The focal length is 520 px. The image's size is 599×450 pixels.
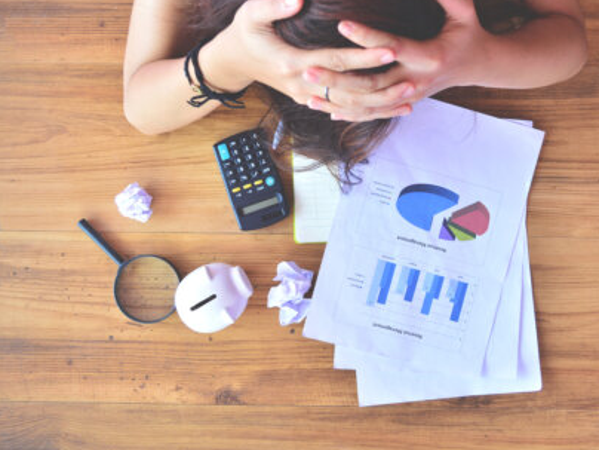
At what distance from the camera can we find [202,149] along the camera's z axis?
752 mm

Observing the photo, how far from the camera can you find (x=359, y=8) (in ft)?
1.29

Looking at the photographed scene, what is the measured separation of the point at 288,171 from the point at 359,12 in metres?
0.35

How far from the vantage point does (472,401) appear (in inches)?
28.0

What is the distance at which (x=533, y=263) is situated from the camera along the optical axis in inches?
28.0

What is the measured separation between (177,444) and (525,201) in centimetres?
58

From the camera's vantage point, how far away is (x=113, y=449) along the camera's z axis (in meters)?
0.74

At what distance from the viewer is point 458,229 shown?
27.8 inches

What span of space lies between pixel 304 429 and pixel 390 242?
28cm

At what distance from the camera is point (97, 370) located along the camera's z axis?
75 centimetres

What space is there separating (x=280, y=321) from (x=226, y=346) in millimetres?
85

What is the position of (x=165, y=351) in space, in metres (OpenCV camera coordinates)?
(-0.18, 0.17, 0.74)

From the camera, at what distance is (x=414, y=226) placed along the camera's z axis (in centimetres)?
71

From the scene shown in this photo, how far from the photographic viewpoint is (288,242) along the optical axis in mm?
733

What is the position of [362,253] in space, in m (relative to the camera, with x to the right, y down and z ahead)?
(0.09, 0.04, 0.71)

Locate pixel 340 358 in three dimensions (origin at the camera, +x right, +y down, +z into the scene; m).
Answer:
(0.06, 0.18, 0.71)

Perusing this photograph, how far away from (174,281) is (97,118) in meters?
0.26

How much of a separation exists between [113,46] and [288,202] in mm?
348
